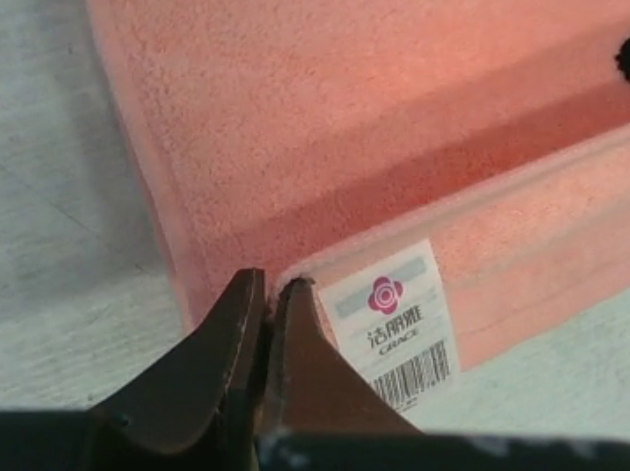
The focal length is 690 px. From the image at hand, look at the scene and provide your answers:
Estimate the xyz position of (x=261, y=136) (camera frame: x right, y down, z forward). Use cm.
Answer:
(-1.4, -2.5, 17.5)

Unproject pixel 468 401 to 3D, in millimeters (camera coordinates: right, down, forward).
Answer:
(56, 61, 257)

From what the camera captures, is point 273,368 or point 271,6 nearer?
point 273,368

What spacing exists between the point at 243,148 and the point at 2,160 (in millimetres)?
57

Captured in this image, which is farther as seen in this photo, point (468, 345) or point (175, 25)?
point (468, 345)

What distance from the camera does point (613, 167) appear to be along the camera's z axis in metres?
0.23

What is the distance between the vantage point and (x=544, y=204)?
22.1 centimetres

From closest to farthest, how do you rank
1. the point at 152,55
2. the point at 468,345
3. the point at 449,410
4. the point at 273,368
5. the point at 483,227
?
the point at 273,368 < the point at 152,55 < the point at 483,227 < the point at 468,345 < the point at 449,410

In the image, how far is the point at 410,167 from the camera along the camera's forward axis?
0.646ft

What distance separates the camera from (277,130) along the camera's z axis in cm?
17.6

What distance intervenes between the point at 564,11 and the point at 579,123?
0.04 m

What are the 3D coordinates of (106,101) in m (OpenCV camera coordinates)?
(-0.048, -0.031, 0.157)

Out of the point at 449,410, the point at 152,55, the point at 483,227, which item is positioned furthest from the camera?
the point at 449,410

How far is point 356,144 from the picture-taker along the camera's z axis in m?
0.19

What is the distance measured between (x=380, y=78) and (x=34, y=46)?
8.7 centimetres

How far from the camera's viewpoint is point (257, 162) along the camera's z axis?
17.6cm

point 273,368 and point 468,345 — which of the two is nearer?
point 273,368

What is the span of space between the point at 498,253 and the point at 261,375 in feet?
0.46

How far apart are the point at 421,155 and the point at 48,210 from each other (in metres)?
0.10

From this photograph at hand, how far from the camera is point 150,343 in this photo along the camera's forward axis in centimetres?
18.8

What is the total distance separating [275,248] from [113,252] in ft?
0.14

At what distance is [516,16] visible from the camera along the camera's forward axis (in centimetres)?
19.6

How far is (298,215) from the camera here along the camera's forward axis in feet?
0.61
